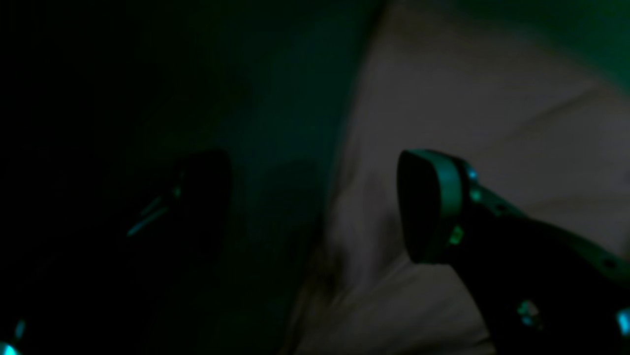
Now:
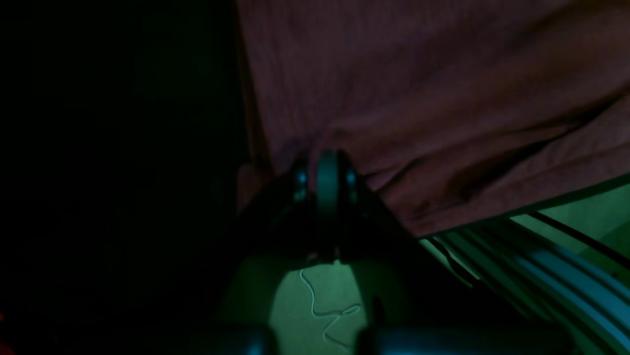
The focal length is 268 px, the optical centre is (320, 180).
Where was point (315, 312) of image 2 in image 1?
out of view
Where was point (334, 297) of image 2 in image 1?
out of view
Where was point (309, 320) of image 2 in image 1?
out of view
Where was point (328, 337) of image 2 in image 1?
out of view
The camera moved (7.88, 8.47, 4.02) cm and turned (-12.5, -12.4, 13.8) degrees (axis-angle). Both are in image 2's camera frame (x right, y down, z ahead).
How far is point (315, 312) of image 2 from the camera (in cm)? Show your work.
In image 1: out of view, so can't triangulate
Depth ≈ 119.3 cm
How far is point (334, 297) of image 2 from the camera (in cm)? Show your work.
In image 1: out of view, so can't triangulate
Depth ≈ 117.8 cm
